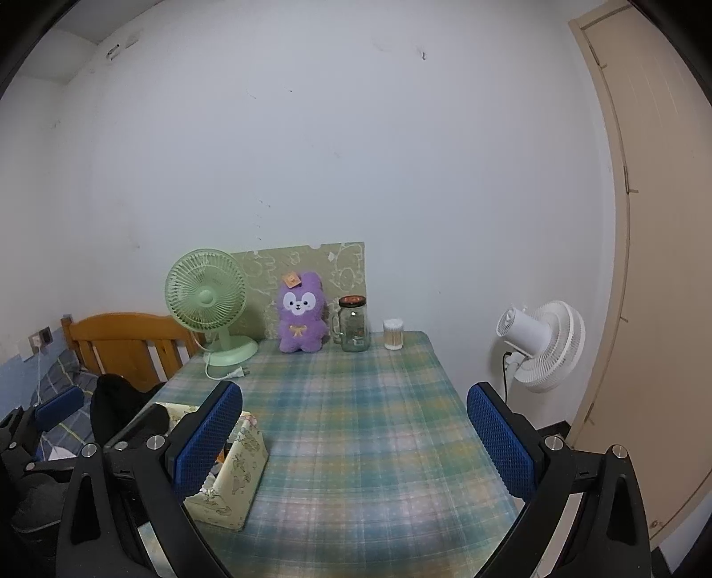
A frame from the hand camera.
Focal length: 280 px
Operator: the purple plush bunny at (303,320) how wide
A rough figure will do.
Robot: approx. 130 mm
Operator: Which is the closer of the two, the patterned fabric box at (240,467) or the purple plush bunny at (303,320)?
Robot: the patterned fabric box
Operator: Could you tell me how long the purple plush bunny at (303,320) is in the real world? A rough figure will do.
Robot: approx. 220 mm
